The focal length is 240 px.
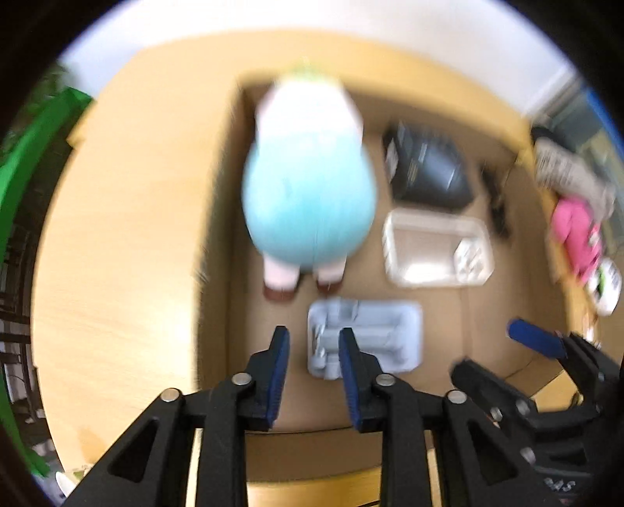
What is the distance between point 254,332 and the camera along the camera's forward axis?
0.207 m

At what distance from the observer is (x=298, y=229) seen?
0.466ft

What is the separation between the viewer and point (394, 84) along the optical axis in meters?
0.351

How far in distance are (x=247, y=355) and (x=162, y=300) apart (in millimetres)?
103

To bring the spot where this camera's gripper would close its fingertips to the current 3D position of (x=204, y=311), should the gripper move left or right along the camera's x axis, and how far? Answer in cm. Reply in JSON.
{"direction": "left", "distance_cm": 7.5}

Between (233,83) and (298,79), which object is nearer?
(298,79)

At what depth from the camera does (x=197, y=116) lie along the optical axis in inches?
10.39

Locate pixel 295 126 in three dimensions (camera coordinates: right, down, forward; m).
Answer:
(-0.012, -0.096, 0.141)

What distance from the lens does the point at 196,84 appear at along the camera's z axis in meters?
0.284

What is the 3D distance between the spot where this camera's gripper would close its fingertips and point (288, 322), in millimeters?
88

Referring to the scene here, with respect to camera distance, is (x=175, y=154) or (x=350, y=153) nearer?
(x=350, y=153)

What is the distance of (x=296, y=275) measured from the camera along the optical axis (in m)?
0.206

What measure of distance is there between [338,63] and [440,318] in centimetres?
48.8

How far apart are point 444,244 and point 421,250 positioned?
0.127ft

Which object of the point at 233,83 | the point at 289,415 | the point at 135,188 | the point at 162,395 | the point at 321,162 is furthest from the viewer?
the point at 233,83

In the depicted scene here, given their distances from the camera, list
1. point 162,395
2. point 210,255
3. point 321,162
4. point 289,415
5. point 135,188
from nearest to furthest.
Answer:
point 162,395
point 321,162
point 210,255
point 289,415
point 135,188

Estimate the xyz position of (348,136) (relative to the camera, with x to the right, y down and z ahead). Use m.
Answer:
(0.025, -0.092, 0.148)

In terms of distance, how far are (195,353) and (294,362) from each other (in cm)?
9.6

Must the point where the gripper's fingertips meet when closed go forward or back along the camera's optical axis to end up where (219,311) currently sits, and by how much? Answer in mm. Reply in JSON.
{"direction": "forward", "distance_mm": 51}

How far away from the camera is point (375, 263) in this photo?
0.788 ft

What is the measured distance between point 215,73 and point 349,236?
41.4 cm

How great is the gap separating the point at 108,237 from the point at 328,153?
266 mm

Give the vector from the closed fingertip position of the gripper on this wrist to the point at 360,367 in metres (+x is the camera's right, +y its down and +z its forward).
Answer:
(0.018, 0.002, -0.047)

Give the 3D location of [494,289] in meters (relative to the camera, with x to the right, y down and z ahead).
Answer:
(0.251, 0.028, 0.259)

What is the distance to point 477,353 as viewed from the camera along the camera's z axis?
0.234 metres

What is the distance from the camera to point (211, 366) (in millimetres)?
159
